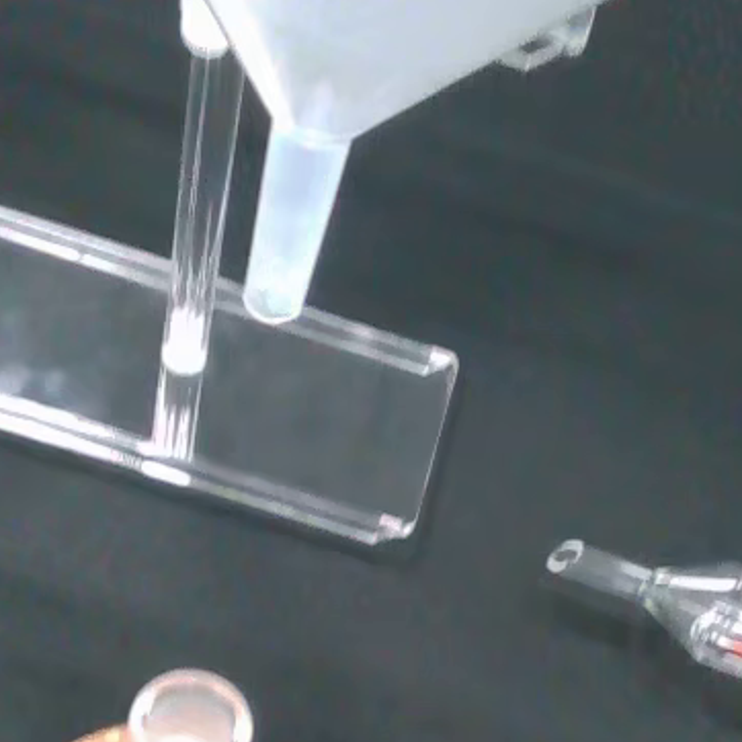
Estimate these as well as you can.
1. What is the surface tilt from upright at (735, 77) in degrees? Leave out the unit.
90
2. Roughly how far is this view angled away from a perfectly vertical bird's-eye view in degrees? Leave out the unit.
47
